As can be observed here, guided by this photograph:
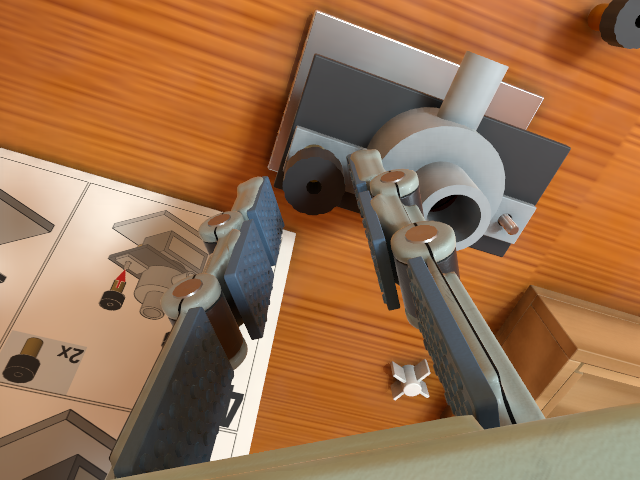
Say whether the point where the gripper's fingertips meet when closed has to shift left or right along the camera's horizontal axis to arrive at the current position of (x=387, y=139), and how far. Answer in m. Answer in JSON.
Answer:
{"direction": "right", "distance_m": 0.033}

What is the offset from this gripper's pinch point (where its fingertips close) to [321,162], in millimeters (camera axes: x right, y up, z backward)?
(3, 22, -16)

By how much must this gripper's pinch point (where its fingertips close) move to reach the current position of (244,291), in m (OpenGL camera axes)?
(-0.019, -0.025, 0.045)

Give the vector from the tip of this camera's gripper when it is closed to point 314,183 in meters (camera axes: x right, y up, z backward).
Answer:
(0.000, 0.016, -0.034)

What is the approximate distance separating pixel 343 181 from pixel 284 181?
0.99 inches

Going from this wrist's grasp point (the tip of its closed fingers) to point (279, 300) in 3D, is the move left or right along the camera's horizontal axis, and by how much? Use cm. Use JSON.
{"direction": "left", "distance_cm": 2.5}

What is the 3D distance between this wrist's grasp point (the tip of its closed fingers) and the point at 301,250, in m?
0.169

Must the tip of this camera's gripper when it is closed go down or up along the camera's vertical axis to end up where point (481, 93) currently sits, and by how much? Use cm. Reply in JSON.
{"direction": "up", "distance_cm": 5.2}

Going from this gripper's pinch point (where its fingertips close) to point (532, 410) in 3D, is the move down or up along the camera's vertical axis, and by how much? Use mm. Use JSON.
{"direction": "down", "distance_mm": 38}

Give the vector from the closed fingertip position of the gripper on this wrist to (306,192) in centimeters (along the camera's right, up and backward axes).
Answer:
(-0.4, 1.0, -2.3)

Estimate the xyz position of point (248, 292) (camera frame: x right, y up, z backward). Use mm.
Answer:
(-21, -15, -128)

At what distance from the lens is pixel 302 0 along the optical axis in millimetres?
256

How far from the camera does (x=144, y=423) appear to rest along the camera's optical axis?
0.082m

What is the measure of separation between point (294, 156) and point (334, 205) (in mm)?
28

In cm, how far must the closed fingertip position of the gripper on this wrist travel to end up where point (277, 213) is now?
2.2

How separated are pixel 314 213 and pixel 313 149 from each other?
2.8cm

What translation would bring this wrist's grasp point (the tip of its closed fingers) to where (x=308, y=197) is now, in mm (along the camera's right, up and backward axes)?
(-3, 8, -24)

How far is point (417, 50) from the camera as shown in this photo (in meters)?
0.260

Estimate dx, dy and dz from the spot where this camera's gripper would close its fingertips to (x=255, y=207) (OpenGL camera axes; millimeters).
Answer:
(-21, 1, 12)

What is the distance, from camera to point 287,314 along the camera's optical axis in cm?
36.8
